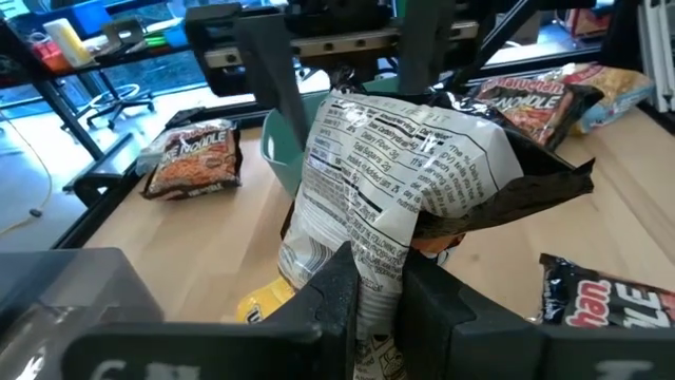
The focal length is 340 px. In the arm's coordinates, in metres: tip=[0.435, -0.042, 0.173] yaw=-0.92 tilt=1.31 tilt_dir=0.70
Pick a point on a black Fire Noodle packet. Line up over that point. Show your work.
Black Fire Noodle packet: pixel (401, 168)
Going straight down, the gripper lands at: (372, 253)
Offset right in the picture ≈ 0.013 m
Offset up in the picture ≈ 0.014 m
Picture right, in the arm's axes = (cos(yaw), sin(yaw)) = (cos(-0.92), sin(-0.92)) = (0.606, -0.796)
Picture up, in the arm's axes = (-sin(yaw), cos(yaw)) = (0.796, 0.606)
Move = offset right * picture right + offset up * picture up = 0.013 * (0.606, -0.796) + 0.014 * (0.796, 0.606) = (0.019, -0.002) m
Target = tip + move = (0.435, -0.042) + (0.019, -0.002) = (0.454, -0.044) m
Distance to move = sqrt(0.019^2 + (-0.002)^2) = 0.019 m
Lined up to begin with (within 0.02 m)? 0.019 < 0.02, so yes
